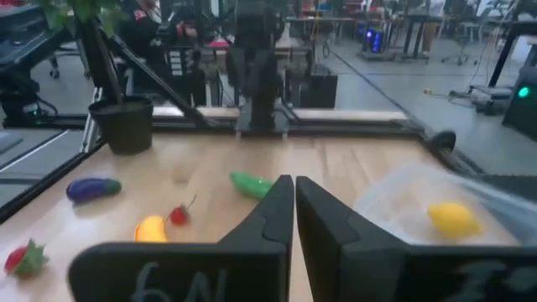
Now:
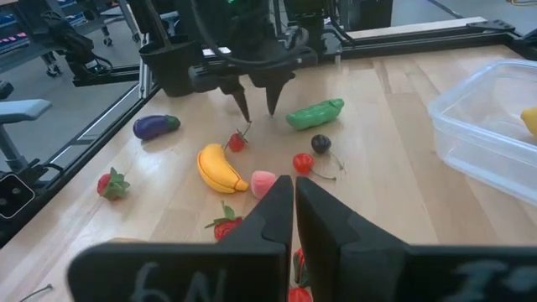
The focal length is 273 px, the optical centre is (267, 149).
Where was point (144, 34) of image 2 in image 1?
[98, 88]
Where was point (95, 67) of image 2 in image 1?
[34, 111]
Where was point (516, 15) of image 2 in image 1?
[431, 105]
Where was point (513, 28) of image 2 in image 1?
[423, 129]
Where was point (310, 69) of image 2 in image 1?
[258, 141]
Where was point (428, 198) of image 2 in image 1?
hidden
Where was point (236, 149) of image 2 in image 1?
[177, 224]
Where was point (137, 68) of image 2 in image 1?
[83, 118]
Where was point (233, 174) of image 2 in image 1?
hidden
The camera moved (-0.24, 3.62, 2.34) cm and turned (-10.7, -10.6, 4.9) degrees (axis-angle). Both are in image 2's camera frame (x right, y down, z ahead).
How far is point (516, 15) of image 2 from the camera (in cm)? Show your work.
Same point in image 1: (431, 105)
Lens distortion: small
Corrected for the turn = (431, 105) rotated by (10.7, 10.6, -4.9) degrees = (515, 19)
Shift in y = 19 - 15 = 4 px, too small to triangulate
Depth by eye ~ 275.7 cm
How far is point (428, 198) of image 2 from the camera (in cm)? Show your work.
Same point in image 1: hidden, so can't triangulate
Depth by eye ~ 27.6 cm
